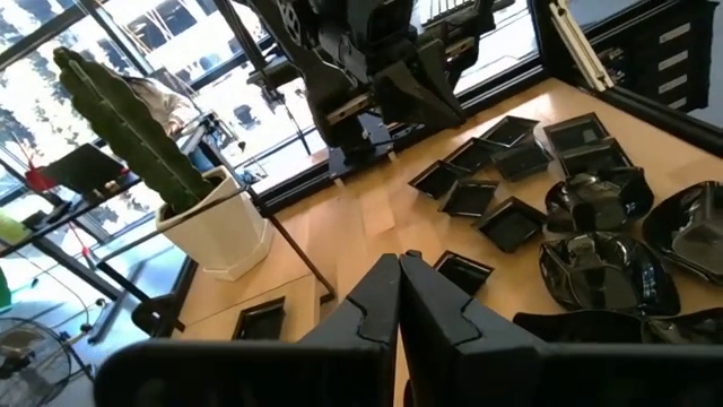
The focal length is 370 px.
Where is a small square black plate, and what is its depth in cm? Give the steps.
Location: (511, 225)
Opposite edges: (491, 239), (533, 208)
Size in the image = √((533 − 491)² + (239 − 208)²) = 52 px
Physical size ≈ 5.5 cm
Distance = focal length × physical size / size in the image = 370 × 5.5 / 52 = 39.1 cm
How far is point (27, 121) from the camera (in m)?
2.794
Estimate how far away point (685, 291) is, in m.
0.274
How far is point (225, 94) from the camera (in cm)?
297.9
